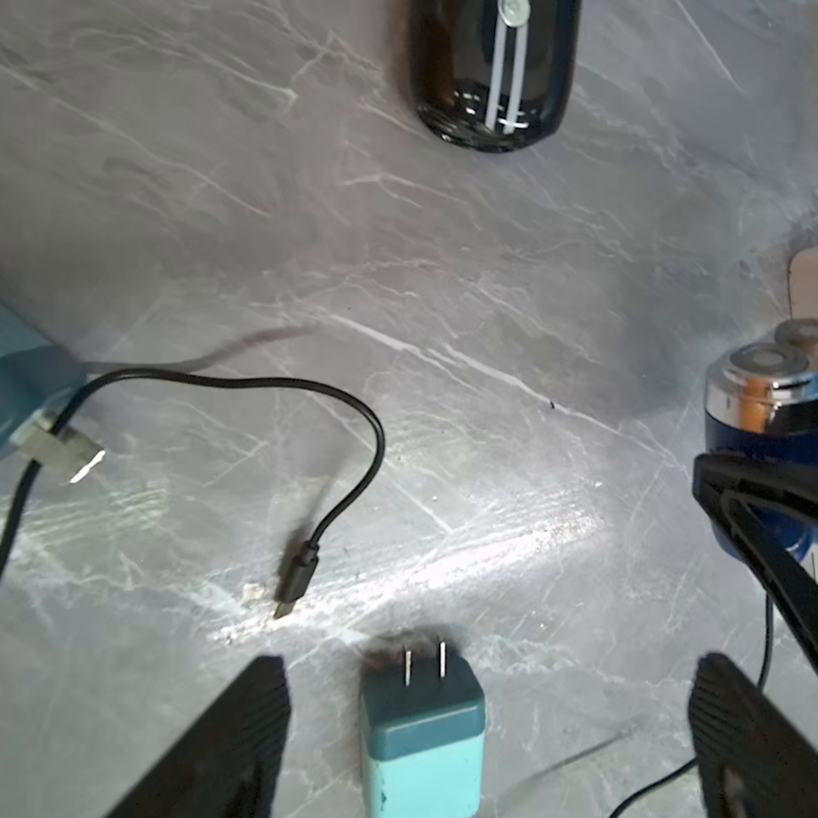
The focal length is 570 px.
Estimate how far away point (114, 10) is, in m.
0.16
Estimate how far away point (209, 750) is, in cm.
7.1
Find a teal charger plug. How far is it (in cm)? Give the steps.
Location: (419, 708)
Edge pixels: (363, 763), (483, 756)
Size in the image = √((483 - 363)² + (763 - 756)²) = 120 px
Actual size ≈ 4.2 cm
Depth = focal length × actual size / size in the image = 570 × 4.2 / 120 = 19.9 cm
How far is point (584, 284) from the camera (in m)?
0.23
